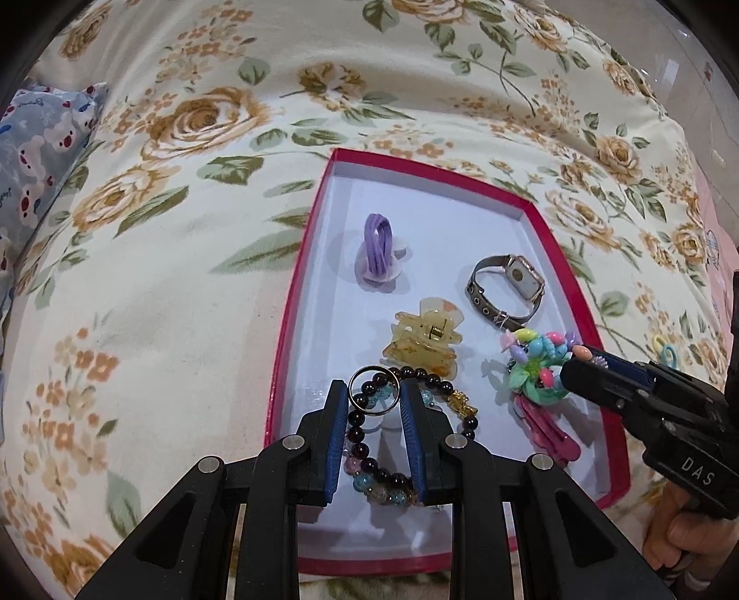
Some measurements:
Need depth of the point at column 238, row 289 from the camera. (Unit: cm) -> 16.4 centimetres
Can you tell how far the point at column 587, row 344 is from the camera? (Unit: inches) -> 6.8 inches
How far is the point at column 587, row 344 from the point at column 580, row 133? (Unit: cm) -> 55.6 centimetres
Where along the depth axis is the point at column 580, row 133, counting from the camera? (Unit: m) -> 0.399 metres
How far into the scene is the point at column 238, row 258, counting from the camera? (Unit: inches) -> 7.0 inches
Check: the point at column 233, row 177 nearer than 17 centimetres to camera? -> no
